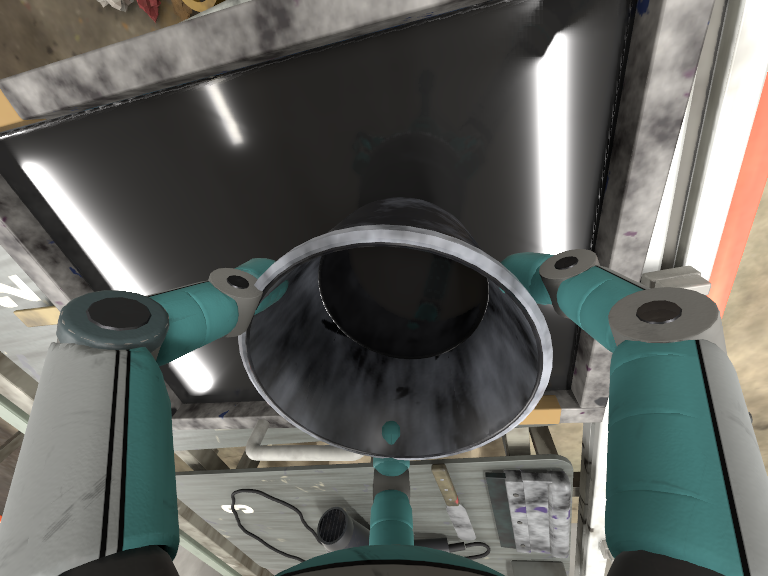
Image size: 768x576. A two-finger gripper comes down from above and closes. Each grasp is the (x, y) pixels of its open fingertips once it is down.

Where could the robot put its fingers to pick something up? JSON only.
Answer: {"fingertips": [[432, 483], [460, 482]]}

